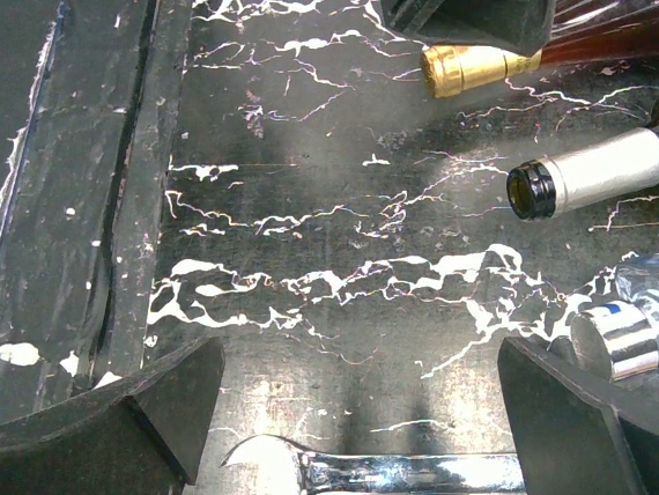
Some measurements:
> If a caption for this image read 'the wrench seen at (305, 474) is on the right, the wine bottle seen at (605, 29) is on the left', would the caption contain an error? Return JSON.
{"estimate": "yes"}
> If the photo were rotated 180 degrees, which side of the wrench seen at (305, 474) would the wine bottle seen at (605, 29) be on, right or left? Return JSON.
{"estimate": "left"}
